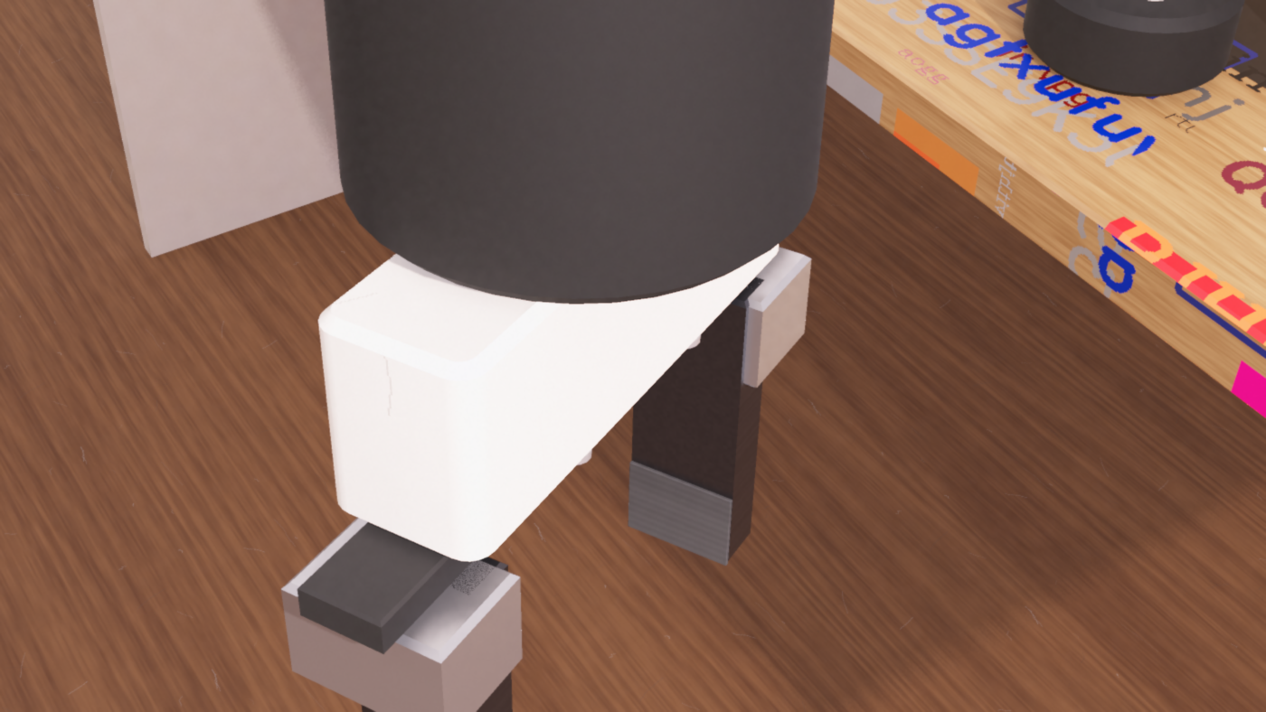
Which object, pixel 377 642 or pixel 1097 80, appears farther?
pixel 1097 80

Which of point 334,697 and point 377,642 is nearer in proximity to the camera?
point 377,642

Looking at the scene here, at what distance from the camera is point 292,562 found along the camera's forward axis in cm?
161.7

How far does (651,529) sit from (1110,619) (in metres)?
1.33

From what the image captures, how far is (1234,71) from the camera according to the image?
27.59 inches

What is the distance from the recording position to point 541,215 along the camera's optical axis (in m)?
0.22

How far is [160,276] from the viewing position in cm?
192.3

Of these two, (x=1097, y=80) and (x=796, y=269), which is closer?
(x=796, y=269)

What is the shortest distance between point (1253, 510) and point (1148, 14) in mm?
1135

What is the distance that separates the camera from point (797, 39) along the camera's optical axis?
0.22 m

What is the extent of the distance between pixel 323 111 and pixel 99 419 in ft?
1.44

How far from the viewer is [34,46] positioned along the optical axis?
89.33 inches

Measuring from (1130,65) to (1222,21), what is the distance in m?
0.04

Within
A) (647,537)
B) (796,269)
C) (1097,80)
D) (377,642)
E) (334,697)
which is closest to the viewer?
(377,642)

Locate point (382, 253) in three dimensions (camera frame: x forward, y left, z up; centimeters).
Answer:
(196.1, 27.9, 11.5)

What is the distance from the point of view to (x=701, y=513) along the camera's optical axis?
0.33 m

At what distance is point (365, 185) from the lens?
233 millimetres

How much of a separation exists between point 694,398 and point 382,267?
0.316 ft

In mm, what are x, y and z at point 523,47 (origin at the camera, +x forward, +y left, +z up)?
(206, 13, 36)

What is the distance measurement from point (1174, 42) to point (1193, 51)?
1.1 cm

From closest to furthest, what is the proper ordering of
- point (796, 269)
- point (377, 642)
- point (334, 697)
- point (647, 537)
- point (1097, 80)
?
1. point (377, 642)
2. point (796, 269)
3. point (1097, 80)
4. point (334, 697)
5. point (647, 537)

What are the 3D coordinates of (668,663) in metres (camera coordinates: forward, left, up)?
(1.537, -0.031, -0.269)

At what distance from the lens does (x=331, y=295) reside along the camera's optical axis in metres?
1.91
